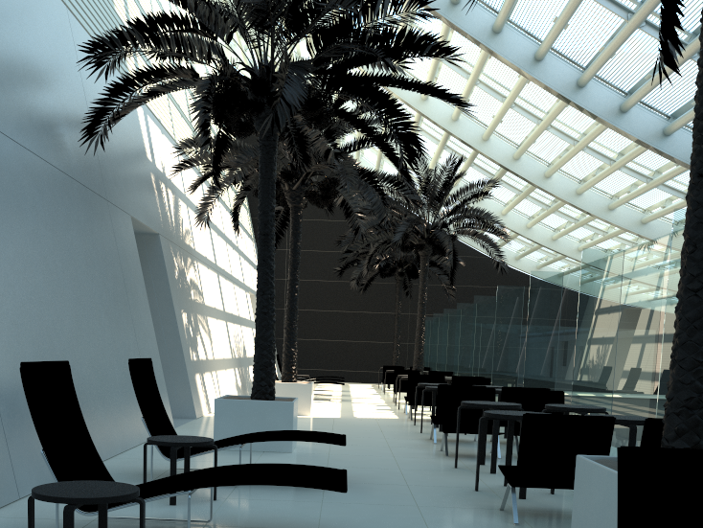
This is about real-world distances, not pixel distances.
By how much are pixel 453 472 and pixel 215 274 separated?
13.2 m

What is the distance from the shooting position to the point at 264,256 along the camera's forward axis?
36.3 ft

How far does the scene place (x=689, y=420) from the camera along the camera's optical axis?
5.16m

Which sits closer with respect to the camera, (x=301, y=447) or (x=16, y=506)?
(x=16, y=506)

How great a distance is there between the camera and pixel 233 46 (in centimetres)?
3616

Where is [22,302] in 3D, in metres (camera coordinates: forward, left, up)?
(7.66, 2.99, -0.34)

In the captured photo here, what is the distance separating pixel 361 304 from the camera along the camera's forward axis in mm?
35708

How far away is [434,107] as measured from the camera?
23.5 meters

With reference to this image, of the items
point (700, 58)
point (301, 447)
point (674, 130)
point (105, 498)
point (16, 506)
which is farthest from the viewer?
point (674, 130)

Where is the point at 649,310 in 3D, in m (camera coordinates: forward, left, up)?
(9.42, -3.29, -0.52)

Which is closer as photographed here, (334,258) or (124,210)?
(124,210)

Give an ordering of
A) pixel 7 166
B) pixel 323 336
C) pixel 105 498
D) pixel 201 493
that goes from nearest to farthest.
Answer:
pixel 105 498, pixel 201 493, pixel 7 166, pixel 323 336

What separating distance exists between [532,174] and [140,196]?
491 inches

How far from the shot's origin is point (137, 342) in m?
11.6

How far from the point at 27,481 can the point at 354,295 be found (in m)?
29.2

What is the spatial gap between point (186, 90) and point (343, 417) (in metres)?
10.7

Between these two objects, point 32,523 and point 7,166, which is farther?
point 7,166

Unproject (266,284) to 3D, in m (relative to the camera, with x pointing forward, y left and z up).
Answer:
(11.01, 1.10, -0.26)

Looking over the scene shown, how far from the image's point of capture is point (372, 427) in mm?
14280

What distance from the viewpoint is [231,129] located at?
12.5 meters

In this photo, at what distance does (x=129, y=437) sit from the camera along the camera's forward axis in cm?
1007

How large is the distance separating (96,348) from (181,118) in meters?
12.2

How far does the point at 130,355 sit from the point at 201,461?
2.48 meters
